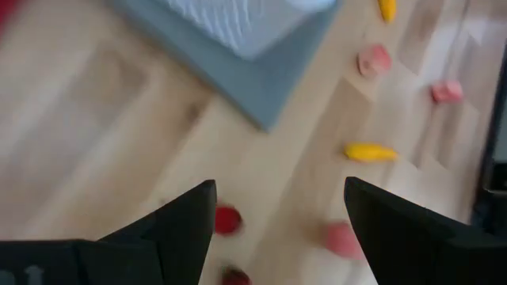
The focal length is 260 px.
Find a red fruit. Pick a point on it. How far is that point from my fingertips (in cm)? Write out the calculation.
Where the fingertips would meet: at (279, 189), depth ≈ 11.0 cm
Red fruit: at (227, 218), depth ≈ 17.6 cm
Ahead = object depth − fingertip depth = 17.6 − 11.0 = 6.6 cm
Right of the fingertips ≈ -3.0 cm
Down from the fingertips ≈ 3.2 cm
Distance = √(ahead² + right² + down²) = √(6.6² + (-3.0)² + 3.2²) = 7.9 cm
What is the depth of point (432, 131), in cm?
30.4
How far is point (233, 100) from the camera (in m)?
0.20
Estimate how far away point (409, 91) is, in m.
0.30
